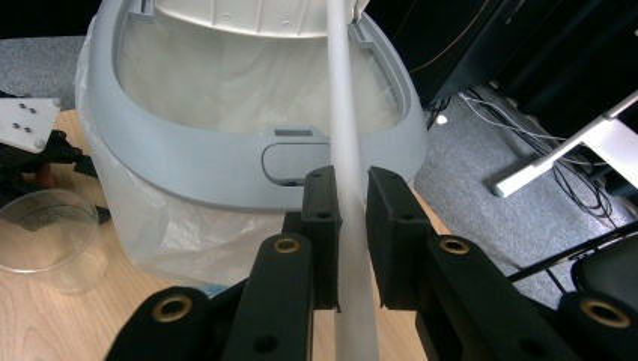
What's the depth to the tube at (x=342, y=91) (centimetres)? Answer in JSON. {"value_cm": 16.1}
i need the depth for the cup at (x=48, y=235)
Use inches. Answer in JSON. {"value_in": 12.9}
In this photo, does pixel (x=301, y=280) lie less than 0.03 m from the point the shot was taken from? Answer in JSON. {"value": false}
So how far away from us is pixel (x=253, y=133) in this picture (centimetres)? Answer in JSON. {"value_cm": 35.4}
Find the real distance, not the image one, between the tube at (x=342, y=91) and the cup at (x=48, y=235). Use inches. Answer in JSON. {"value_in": 13.6}
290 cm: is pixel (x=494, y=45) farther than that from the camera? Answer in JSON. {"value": false}
